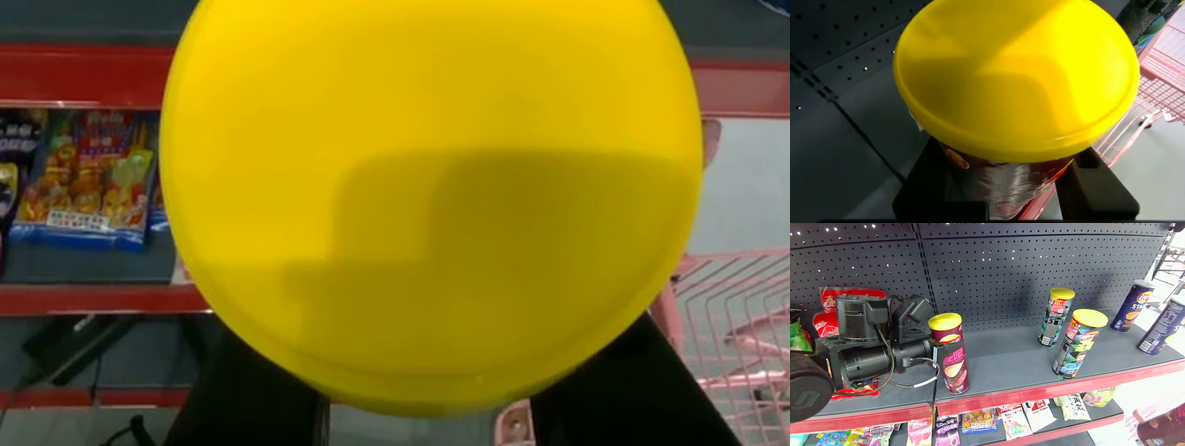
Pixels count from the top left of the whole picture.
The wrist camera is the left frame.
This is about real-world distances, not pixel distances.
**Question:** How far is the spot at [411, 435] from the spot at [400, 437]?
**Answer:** 2.1 centimeters

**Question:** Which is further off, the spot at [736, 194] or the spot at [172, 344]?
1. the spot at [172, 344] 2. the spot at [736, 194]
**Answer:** 2.

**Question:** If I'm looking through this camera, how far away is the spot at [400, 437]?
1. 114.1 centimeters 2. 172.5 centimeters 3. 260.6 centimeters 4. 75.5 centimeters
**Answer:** 1.

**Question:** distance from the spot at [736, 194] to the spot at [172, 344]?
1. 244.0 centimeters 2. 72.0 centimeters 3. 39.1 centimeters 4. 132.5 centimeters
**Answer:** 4.

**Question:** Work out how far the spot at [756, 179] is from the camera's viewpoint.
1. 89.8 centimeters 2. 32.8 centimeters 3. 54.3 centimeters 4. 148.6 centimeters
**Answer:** 4.

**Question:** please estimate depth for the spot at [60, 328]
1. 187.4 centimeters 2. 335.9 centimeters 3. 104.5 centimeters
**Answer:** 3.

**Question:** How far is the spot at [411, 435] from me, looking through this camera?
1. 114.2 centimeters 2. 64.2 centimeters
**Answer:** 1.

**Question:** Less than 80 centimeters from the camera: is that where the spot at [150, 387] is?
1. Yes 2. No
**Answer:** 2.

